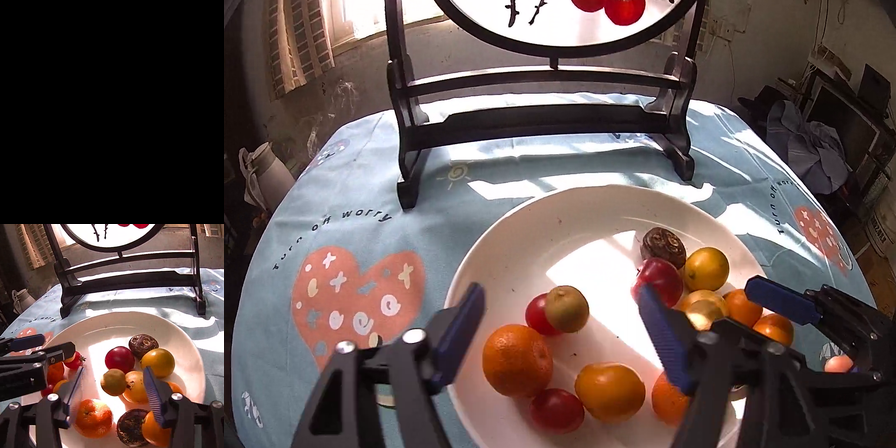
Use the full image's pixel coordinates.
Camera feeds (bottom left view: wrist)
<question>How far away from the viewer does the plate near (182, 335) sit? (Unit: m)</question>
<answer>approx. 0.179 m</answer>
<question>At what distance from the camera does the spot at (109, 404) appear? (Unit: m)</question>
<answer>approx. 0.164 m</answer>
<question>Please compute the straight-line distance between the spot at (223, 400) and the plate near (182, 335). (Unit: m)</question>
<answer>approx. 0.106 m</answer>
